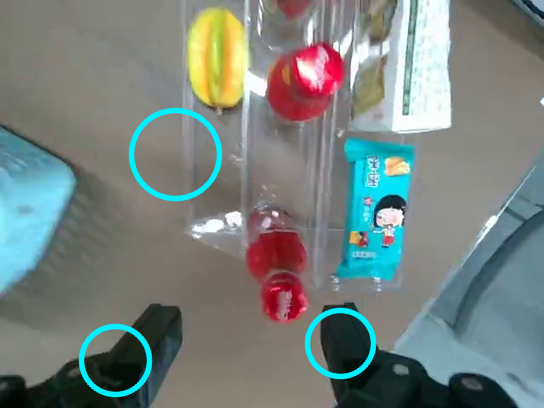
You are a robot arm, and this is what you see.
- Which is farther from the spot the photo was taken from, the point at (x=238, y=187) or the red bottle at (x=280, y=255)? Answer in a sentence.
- It would be the point at (x=238, y=187).
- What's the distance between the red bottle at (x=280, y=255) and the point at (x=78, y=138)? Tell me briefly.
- ~34.0cm
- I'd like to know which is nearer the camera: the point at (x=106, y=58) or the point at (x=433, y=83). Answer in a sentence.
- It's the point at (x=433, y=83).
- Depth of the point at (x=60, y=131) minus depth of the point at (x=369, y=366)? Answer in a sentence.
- It's 32.3cm deeper.
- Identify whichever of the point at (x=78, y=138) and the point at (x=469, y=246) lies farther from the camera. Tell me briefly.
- The point at (x=469, y=246).
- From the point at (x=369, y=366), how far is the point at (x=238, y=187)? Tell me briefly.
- Looks like 36.9cm.
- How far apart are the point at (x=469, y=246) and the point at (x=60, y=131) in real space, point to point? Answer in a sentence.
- It comes to 59.3cm.
